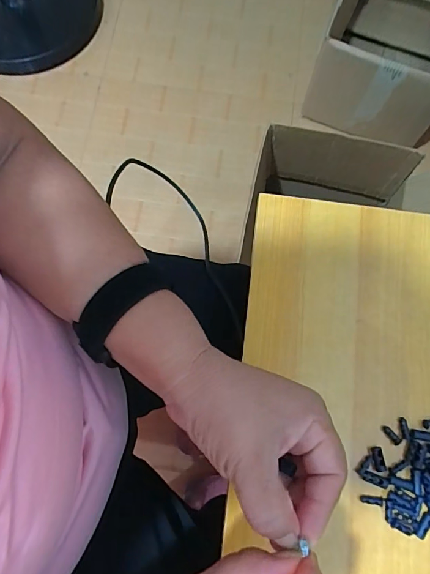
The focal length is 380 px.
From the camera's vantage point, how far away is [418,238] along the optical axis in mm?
351

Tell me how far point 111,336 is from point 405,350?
24.4cm

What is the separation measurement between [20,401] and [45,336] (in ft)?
0.164

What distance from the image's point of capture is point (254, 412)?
19.9cm

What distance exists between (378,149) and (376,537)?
61.3cm

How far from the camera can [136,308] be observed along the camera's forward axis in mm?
220

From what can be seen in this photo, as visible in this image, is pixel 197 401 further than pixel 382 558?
No

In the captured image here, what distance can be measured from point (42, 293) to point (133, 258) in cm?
6.3

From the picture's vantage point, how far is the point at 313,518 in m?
0.195

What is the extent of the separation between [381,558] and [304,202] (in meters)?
0.296

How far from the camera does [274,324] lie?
0.328 m

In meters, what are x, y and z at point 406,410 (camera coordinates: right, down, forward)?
(0.156, 0.102, 0.305)

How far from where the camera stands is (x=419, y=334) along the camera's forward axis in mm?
326

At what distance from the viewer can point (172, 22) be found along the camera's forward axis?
104.7 cm

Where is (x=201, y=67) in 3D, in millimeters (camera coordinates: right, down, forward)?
(-35, -556, 1014)

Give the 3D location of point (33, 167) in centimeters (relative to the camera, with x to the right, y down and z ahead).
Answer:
(-10.7, -6.9, 23.1)

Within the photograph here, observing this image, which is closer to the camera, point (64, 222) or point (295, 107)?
point (64, 222)

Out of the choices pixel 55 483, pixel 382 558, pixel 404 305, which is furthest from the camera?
pixel 404 305

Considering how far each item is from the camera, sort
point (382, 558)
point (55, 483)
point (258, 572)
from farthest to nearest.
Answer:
point (382, 558) → point (55, 483) → point (258, 572)

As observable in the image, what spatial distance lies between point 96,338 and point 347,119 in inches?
33.48

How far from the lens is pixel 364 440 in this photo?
0.982 ft

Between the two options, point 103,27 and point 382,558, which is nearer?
point 382,558

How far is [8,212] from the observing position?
224mm
